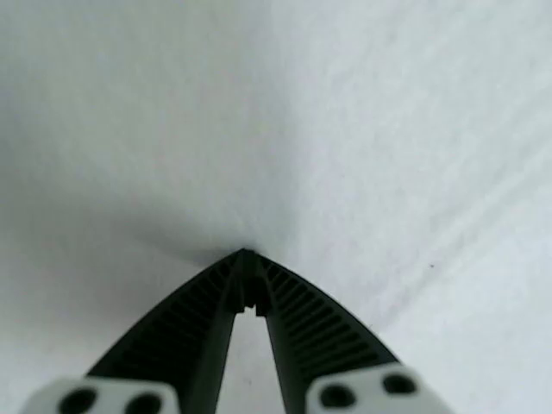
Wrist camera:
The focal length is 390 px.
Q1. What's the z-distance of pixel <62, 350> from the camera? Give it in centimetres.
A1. I'd say 15.9 cm.

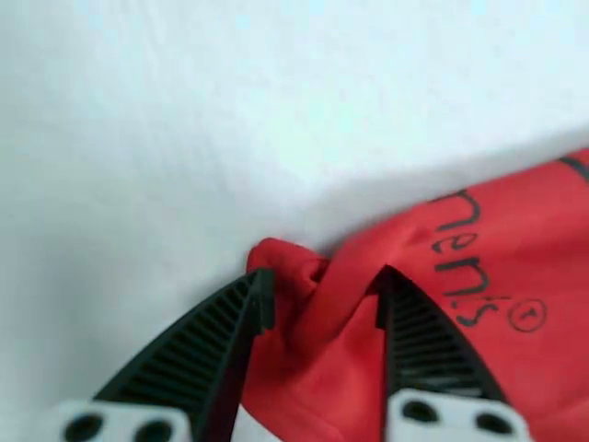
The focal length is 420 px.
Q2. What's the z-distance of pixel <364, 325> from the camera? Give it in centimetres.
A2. I'd say 14.6 cm.

